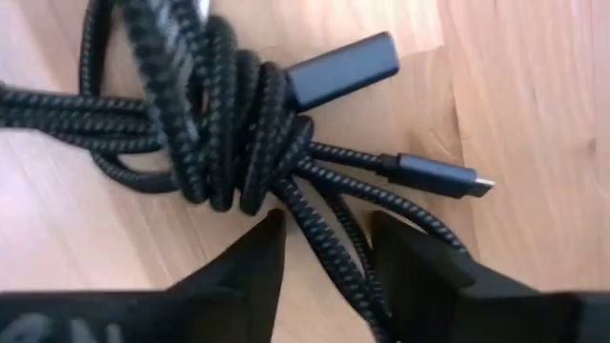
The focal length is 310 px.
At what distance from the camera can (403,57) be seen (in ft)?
0.29

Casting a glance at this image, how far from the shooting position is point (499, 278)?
0.203ft

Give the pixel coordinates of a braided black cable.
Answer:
(219, 113)

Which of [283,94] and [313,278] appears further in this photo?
[313,278]

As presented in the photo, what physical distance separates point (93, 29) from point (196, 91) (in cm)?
3.5

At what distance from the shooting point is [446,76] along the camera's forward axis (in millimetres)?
90

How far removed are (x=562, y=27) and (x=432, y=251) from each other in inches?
3.06

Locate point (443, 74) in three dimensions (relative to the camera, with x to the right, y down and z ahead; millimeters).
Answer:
(41, -29, 90)

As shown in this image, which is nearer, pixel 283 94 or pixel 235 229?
pixel 283 94

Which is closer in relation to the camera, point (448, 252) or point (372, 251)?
point (448, 252)

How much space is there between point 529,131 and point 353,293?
0.247ft

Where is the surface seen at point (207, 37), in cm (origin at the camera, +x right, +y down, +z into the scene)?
(-2.3, -3.1, 7.1)

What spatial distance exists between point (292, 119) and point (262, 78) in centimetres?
1.2

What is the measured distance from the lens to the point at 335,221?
0.323ft

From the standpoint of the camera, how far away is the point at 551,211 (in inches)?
4.13

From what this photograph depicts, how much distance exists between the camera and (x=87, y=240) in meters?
0.09

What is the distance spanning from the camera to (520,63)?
0.09 m

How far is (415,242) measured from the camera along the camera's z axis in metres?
0.08
